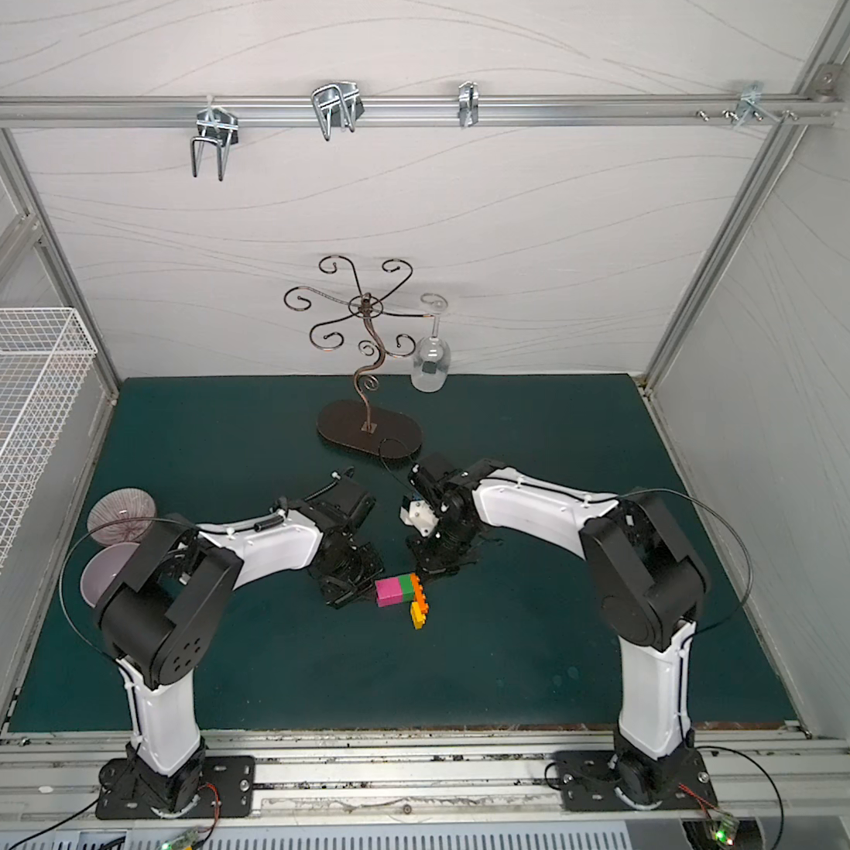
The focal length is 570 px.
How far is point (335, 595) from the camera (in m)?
0.837
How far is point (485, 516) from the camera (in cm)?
70.5
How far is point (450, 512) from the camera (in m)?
0.741
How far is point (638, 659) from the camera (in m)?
0.579
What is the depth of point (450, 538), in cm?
81.4
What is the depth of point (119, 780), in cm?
74.8
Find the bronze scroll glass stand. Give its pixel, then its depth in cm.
(356, 426), 112.9 cm
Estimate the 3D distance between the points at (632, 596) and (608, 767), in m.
0.392
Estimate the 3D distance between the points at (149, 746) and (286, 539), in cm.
26.3
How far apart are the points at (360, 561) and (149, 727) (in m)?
0.352
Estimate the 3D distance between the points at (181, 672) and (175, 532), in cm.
12.2
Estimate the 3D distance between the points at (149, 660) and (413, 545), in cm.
45.0
